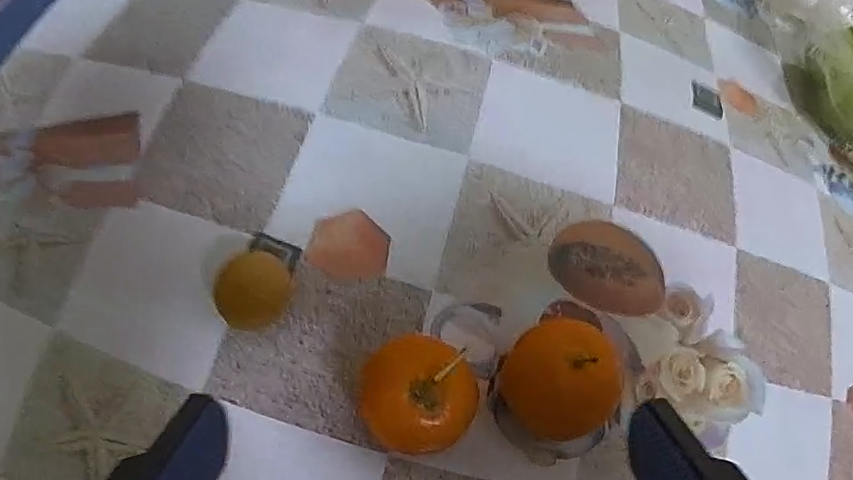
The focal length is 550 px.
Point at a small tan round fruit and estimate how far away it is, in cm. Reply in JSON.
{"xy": [252, 288], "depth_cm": 17.0}
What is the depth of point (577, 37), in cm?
27.6
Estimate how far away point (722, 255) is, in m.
0.226
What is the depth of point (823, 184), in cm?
26.0
